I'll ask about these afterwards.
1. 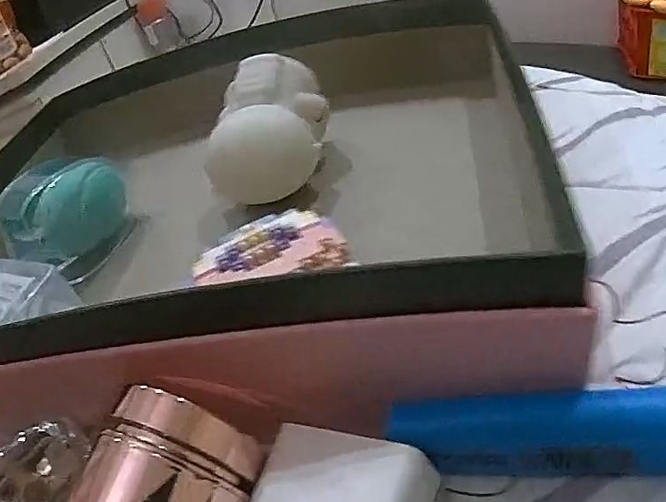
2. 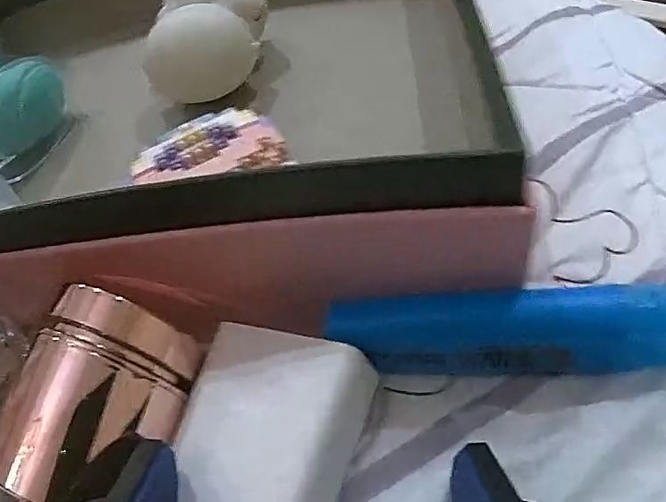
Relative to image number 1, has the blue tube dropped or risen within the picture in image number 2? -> risen
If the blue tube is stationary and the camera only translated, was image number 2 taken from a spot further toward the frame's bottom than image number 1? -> yes
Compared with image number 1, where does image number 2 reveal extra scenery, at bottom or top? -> bottom
